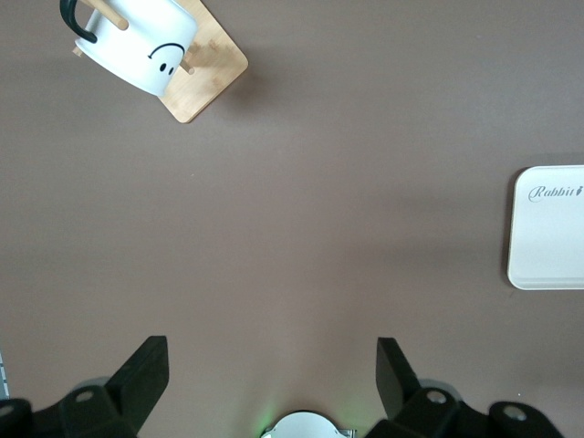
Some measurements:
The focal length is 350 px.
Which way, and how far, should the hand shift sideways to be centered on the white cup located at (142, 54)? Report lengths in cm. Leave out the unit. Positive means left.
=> +13.8
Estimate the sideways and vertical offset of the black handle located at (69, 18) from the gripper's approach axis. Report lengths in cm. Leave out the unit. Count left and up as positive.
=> [+18.9, +22.9]
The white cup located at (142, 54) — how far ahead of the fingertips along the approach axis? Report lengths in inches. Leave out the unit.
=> 7.7
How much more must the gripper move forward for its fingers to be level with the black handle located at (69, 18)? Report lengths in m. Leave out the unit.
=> 0.167
